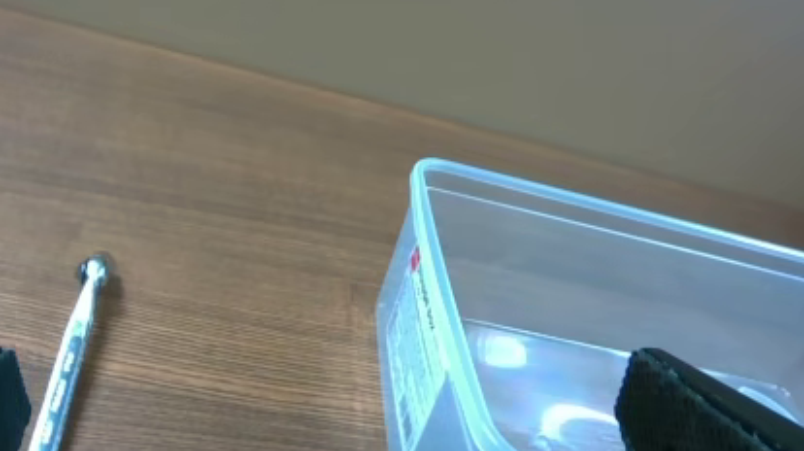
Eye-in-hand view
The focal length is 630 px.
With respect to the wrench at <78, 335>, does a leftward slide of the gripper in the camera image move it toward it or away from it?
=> toward it
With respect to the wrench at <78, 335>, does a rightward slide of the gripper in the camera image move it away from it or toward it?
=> away from it
